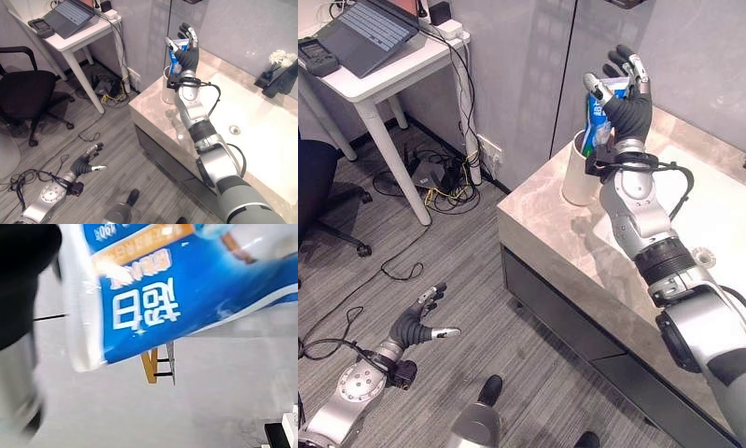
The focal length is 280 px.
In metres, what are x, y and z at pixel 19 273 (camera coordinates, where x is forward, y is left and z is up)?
(0.070, 0.034, 0.016)

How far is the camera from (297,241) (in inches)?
3.71

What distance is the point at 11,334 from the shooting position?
81 mm

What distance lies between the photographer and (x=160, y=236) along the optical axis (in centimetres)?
10.7

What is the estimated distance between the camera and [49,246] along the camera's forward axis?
75 millimetres

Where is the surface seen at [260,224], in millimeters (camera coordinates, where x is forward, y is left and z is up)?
(96, -37, 37)

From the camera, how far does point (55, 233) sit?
7.6cm

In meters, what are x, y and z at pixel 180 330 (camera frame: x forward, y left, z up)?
(0.110, -0.012, 0.002)

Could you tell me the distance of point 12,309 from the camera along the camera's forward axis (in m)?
0.076

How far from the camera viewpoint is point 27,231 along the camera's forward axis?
2.65 inches

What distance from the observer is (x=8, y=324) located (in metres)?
0.078

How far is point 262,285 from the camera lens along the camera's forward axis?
9.9cm

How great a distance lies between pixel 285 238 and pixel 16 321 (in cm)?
8.9
